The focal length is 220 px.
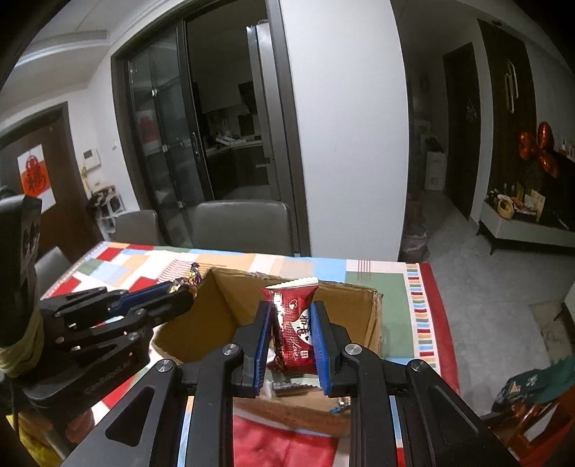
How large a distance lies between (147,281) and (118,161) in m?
1.734

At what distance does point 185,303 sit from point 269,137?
1469 mm

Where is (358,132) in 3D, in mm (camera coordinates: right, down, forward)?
(351, -594, 1000)

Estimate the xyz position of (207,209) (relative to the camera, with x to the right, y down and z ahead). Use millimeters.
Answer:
(-280, -129, 702)

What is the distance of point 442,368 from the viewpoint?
253 millimetres

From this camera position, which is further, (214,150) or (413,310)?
(214,150)

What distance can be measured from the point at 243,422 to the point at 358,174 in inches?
46.84

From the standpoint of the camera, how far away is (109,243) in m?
0.852

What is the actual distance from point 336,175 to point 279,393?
1.121 meters

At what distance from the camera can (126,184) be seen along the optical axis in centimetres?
159.4

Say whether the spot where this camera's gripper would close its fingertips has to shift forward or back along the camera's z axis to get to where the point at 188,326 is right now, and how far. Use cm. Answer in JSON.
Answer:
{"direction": "forward", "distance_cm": 12.9}

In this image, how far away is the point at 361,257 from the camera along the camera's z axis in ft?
4.689

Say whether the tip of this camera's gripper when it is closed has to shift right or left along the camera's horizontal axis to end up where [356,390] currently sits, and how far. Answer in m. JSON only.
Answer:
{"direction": "right", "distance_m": 0.022}

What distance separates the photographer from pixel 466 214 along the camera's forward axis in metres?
1.989

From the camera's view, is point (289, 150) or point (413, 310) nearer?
point (413, 310)

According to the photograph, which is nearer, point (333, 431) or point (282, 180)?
point (333, 431)

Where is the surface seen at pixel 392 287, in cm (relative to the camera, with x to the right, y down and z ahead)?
(21.4, 8.5, 43.0)

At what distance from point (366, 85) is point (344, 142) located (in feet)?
1.130

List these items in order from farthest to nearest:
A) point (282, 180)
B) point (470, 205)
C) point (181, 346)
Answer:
1. point (470, 205)
2. point (282, 180)
3. point (181, 346)

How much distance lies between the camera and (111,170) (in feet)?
5.078

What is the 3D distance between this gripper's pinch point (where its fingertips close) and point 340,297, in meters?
0.141

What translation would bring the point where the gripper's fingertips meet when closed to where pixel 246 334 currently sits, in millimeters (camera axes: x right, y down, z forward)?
(-20, 1, -39)

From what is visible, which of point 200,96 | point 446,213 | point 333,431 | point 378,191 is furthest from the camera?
point 200,96

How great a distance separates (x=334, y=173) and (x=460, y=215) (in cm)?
200.5

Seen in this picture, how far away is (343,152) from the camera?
3.559ft

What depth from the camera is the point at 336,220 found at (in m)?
1.327

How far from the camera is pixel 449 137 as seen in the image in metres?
2.208
